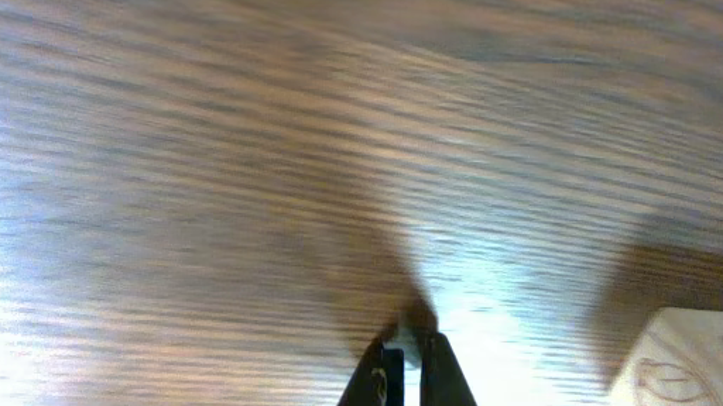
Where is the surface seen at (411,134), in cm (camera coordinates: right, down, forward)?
(0.9, -1.1, 7.7)

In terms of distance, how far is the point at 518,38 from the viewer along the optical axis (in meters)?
0.071

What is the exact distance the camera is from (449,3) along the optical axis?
0.068 meters

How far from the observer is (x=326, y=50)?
7.0 centimetres

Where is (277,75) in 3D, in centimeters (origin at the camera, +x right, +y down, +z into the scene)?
(-1.3, -1.9, 7.1)

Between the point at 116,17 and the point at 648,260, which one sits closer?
the point at 116,17

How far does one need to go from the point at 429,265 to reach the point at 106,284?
0.058 m

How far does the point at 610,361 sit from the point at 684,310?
0.021 meters

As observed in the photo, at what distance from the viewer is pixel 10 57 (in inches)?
2.61

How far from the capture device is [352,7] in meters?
0.068

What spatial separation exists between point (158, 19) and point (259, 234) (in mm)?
37

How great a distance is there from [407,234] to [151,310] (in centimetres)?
4.9

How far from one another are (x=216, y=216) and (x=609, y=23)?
7.3 centimetres

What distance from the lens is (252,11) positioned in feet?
0.219

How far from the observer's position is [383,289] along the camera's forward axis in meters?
0.090

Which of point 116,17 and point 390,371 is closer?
point 116,17

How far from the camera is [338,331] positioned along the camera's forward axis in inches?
3.67

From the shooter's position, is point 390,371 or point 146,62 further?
point 390,371

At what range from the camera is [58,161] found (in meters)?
0.073

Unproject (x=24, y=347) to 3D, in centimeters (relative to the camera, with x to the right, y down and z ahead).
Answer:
(-6.1, 2.6, 8.7)
